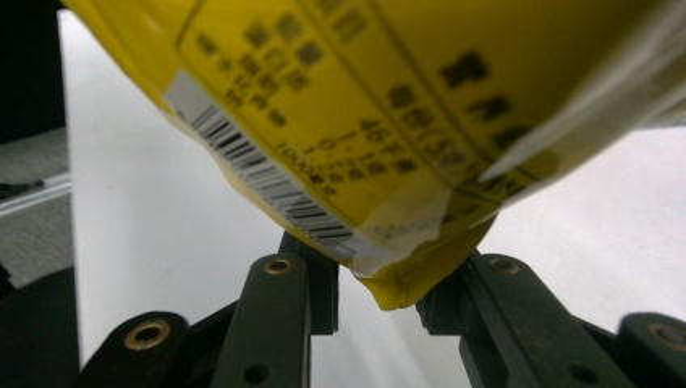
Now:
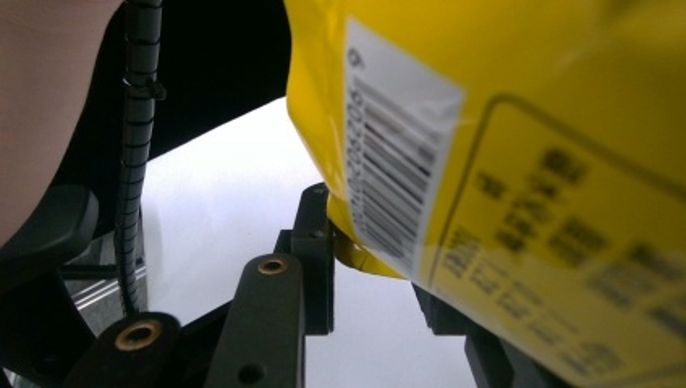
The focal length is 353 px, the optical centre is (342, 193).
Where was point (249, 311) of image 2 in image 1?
on the gripper
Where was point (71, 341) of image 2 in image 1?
out of view
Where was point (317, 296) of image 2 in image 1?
on the gripper
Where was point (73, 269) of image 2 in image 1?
out of view
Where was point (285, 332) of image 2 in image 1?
on the gripper
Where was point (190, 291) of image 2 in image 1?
[131, 134]
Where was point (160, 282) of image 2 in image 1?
[90, 124]
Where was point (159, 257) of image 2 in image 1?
[89, 101]
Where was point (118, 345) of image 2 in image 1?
on the gripper
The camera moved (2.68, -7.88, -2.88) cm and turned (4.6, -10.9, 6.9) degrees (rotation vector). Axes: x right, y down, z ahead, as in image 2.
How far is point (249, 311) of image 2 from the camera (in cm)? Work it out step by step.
Match in image 1: it moves with the camera, so can't triangulate
Depth by eye ≈ 6.1 cm
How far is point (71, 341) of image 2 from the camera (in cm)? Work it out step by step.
Match in image 1: out of view, so can't triangulate
Depth by eye ≈ 31.8 cm
